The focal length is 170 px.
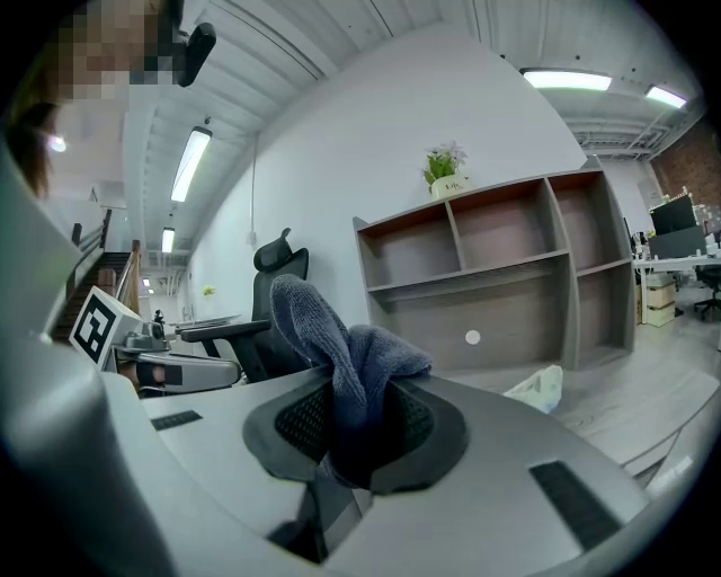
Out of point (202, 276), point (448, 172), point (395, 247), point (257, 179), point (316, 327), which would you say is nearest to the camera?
point (316, 327)

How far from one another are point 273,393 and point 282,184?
1578mm

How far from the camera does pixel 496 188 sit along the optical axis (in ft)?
1.411

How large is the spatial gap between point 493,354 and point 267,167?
7.080 ft

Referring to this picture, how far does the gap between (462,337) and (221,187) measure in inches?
143.17

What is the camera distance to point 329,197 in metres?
0.972

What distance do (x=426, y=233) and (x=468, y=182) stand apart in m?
0.268

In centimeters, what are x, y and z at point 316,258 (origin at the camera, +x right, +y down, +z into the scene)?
(-27.1, -15.4, 103.9)

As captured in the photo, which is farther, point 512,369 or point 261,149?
point 261,149

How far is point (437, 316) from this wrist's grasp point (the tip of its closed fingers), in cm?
58.1

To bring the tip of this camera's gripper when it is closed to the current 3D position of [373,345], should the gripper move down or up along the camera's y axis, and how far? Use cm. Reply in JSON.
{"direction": "up", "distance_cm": 2.0}

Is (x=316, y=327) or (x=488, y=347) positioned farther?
(x=488, y=347)

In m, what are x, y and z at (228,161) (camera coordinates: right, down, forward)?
(-1.880, -1.739, 1.780)

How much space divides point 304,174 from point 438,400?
54.98 inches

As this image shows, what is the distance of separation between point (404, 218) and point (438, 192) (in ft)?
0.512

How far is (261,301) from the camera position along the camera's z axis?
1.128m

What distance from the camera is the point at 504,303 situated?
18.96 inches

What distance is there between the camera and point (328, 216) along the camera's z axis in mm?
980

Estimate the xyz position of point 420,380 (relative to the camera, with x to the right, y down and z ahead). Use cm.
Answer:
(3.1, 4.9, 7.8)

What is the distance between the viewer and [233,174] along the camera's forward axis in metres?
1.927

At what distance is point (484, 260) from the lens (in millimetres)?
574

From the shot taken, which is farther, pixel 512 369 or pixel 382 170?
pixel 382 170

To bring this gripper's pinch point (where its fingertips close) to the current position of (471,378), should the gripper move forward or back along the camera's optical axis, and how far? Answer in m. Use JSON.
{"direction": "forward", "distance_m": 0.346}

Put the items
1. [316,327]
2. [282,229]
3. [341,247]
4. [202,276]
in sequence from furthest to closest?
[202,276], [282,229], [341,247], [316,327]

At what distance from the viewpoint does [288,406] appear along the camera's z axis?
55mm

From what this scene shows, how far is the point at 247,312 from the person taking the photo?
1.591 meters

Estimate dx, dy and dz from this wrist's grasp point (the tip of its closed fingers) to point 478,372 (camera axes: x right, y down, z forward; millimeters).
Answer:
(407, 248, 370)
